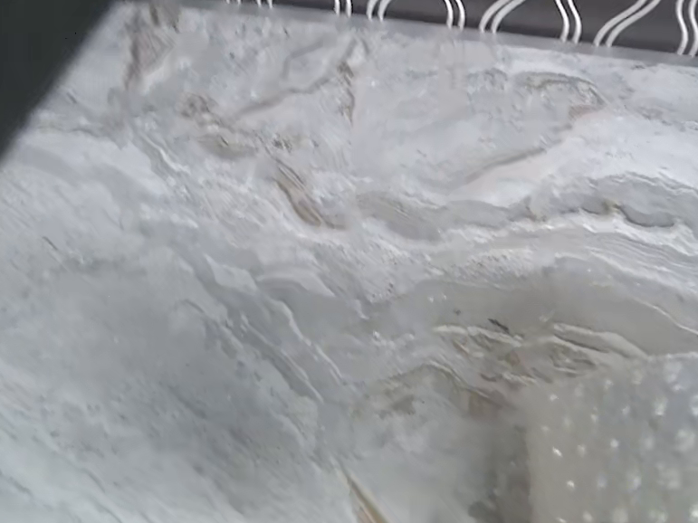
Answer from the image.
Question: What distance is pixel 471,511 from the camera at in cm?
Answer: About 24.9 cm

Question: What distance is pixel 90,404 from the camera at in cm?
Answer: About 25.5 cm

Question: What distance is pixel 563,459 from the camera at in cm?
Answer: About 20.2 cm

